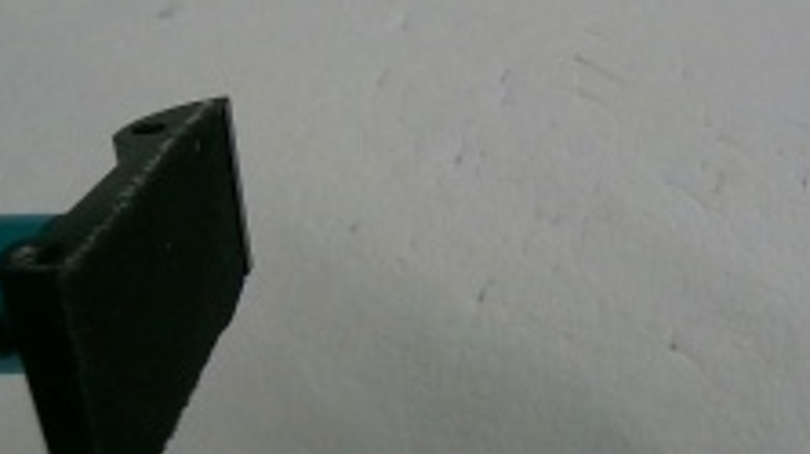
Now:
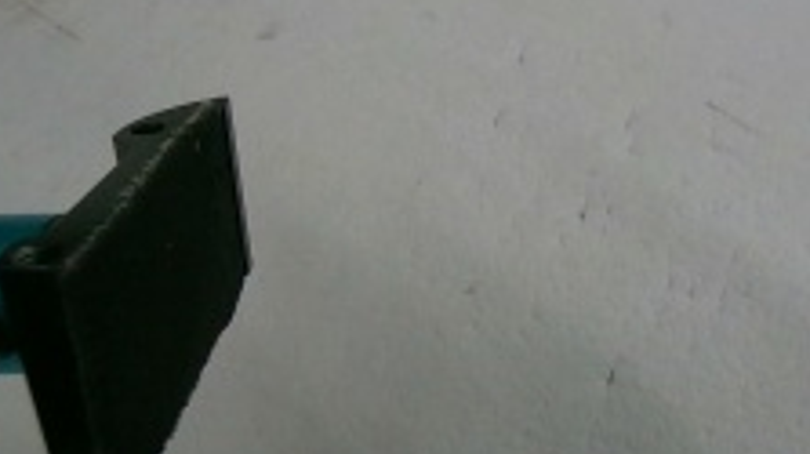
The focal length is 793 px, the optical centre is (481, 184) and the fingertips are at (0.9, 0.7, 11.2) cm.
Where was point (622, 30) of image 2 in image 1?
out of view
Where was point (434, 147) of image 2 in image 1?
[322, 105]
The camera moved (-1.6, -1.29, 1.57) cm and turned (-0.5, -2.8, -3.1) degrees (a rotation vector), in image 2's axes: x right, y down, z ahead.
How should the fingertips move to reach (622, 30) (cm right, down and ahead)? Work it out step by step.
Same point in image 1: out of view, so can't triangulate
Depth by eye ≈ 18.4 cm
Right of the camera = (x − centre x) × depth ÷ focal length = (622 − 481) × 18.4 ÷ 793 = 3.3 cm
Down from the camera = (y − centre y) × depth ÷ focal length = (30 − 184) × 18.4 ÷ 793 = -3.6 cm
From the fingertips = (right, down, depth) − fingertips = (3.3, -3.6, 18.4) − (0.9, 0.7, 11.2) = (2.4, -4.3, 7.2) cm
Between the fingers? no
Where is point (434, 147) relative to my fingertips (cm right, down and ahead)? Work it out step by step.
Same point in image 1: (322, 105)
Lens distortion: small
Corrected for the turn = (322, 105) rotated by (0.5, 2.8, 3.1) degrees = (366, 91)
Shift in x = 366 − 434 = -68 px
Pixels from centre = 366 − 481 = -115 px
Depth = (focal length × move right − pixels from centre × move ahead) ÷ shift = (793 × (-1.6) − (-115) × 1.57) ÷ (-68) = (-1268.8 − (-180.55)) ÷ (-68) = -1088.25 ÷ (-68) = 16.0 cm
Right of the camera = (x − centre x) × depth ÷ focal length = (434 − 481) × 16.0 ÷ 793 = -0.9 cm
Down from the camera = (y − centre y) × depth ÷ focal length = (147 − 184) × 16.0 ÷ 793 = -0.7 cm
From the fingertips = (right, down, depth) − fingertips = (-0.9, -0.7, 16.0) − (0.9, 0.7, 11.2) = (-1.8, -1.4, 4.8) cm
Between the fingers? no
